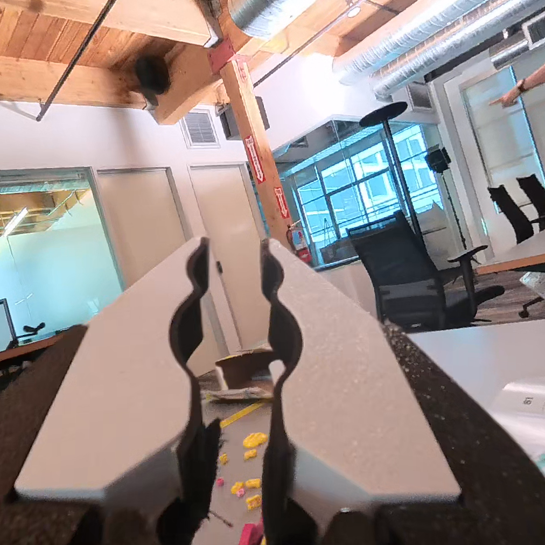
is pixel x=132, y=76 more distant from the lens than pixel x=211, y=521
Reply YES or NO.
YES.
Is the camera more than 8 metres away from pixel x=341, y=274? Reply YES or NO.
NO.
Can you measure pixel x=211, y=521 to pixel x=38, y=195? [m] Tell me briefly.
4.29 metres
